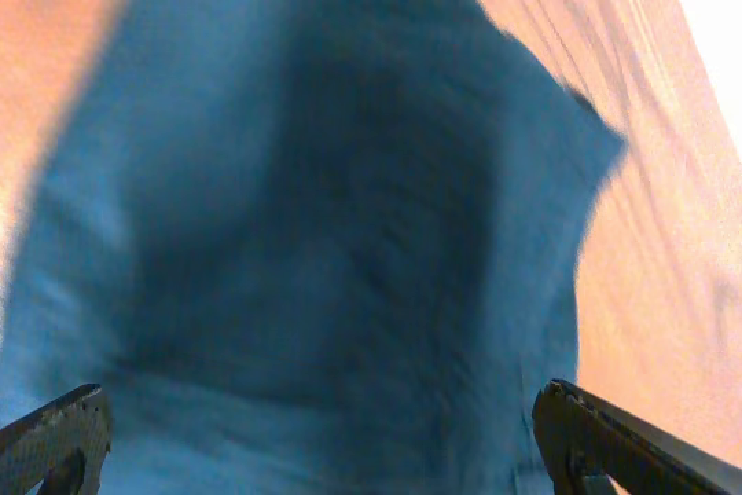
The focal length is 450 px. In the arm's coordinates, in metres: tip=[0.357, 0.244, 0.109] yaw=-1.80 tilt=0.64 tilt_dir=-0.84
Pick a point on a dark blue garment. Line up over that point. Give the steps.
Dark blue garment: pixel (326, 171)
Going straight down, the gripper lands at: (226, 338)
Error right in the picture ≈ 0.046 m
Error up in the picture ≈ 0.076 m
Picture right, in the arm's axes = (cos(yaw), sin(yaw)) = (cos(-1.80), sin(-1.80)) = (-0.227, -0.974)
Picture up, in the arm's axes = (-sin(yaw), cos(yaw)) = (0.974, -0.227)
Move = error right * picture right + error up * picture up = 0.046 * (-0.227, -0.974) + 0.076 * (0.974, -0.227) = (0.064, -0.062) m
Goal = tip + move = (0.357, 0.244) + (0.064, -0.062) = (0.421, 0.182) m
Length of the move = sqrt(0.064^2 + (-0.062)^2) = 0.089 m
Already lined up (within 0.02 m)? 0.089 >= 0.02, so no
